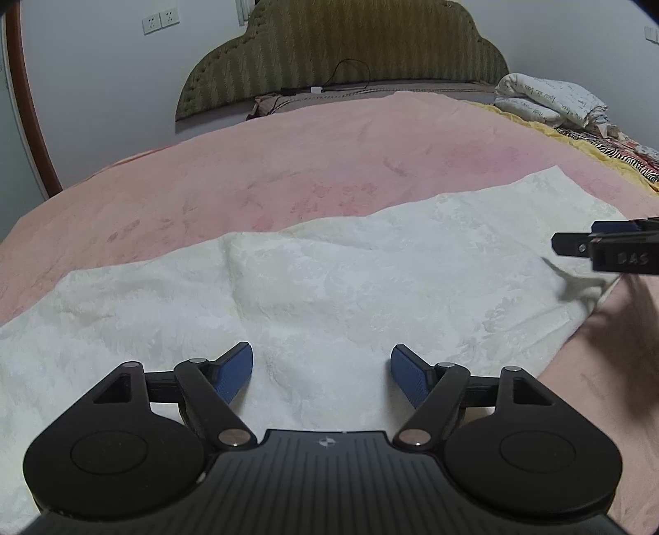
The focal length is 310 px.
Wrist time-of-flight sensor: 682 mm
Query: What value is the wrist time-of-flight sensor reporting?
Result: The wrist time-of-flight sensor is reporting 682 mm.
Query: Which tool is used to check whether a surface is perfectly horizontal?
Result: A spirit level
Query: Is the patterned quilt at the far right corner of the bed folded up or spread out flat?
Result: Folded up
Query: Guess how far point (x=66, y=271) is from the lens. (Unit: centimetres) Round it.
Result: Approximately 27 cm.
Query: Distance, point (x=434, y=42) to the pink bedspread at (x=288, y=157) in centimetres? Round it.
Result: Approximately 155 cm.
Query: Tell me how much more distant point (x=95, y=91) is than point (x=264, y=300). (Unit: centimetres) Round it.
Result: Approximately 72 cm.
Query: What depth does the camera see the pink bedspread at (x=288, y=157) at in centimetres? Round it.
Result: Approximately 42 cm.
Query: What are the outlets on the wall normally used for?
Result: They are used to plug in electrical devices and supply them with power.
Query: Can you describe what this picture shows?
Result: A black gripper with blue-tipped fingers faces a bed with a pink cover, a white cloth laid across it and a curved, striped headboard behind, while part of another black device shows at the right edge.
